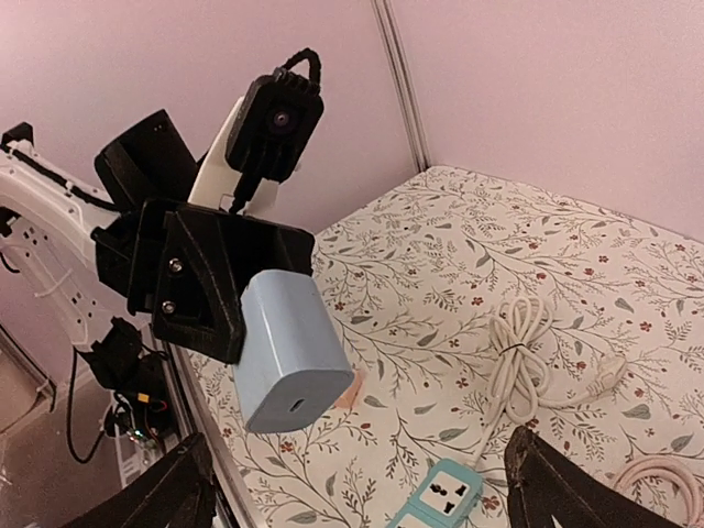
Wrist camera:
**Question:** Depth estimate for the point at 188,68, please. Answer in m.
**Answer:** 0.569 m

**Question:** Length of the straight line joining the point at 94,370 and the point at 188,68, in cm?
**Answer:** 52.3 cm

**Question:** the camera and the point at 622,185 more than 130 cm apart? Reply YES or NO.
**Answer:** NO

